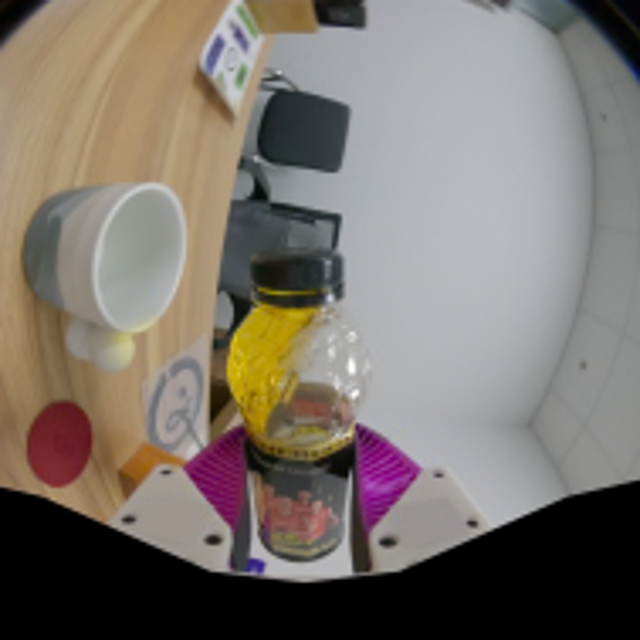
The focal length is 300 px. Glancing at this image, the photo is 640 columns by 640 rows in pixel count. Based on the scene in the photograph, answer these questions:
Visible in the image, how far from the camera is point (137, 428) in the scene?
293mm

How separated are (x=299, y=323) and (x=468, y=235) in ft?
5.37

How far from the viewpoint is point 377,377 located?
170.2cm

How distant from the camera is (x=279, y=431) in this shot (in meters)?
0.10

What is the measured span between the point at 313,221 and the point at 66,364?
3.347ft

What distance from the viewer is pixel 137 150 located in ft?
0.64

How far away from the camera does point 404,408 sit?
1750mm

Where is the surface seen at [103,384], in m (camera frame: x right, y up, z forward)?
(-0.210, -0.065, 0.226)

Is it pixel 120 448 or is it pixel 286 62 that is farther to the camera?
pixel 286 62

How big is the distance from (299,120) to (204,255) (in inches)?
41.11

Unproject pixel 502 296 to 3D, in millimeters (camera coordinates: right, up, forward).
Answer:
(1087, 134, 1506)

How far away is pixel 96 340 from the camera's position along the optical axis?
0.456 ft

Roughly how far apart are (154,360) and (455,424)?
1889 millimetres

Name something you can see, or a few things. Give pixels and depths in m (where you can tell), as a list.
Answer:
- dark office chair (303, 140): 1.118 m
- white mug (103, 252)
- clear bottle (303, 394)
- black cap (296, 279): 0.096 m

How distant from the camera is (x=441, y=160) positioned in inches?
52.41

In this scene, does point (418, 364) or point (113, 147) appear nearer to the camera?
point (113, 147)

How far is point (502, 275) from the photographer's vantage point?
1475mm

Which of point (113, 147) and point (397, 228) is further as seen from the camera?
point (397, 228)
